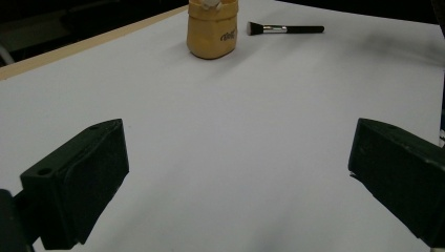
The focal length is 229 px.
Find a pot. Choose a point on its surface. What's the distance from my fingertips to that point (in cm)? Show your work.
Where the fingertips would meet: pixel (242, 130), depth ≈ 11.2 cm
Pot: pixel (212, 32), depth ≈ 33.4 cm
Ahead = object depth - fingertip depth = 33.4 - 11.2 = 22.2 cm
Right of the fingertips ≈ -2.5 cm
Down from the fingertips ≈ -14.0 cm
Distance = sqrt(ahead^2 + right^2 + down^2) = sqrt(22.2^2 + (-2.5)^2 + (-14.0)^2) = 26.4 cm
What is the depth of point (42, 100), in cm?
28.4
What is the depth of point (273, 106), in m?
0.28
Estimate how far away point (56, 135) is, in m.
0.24
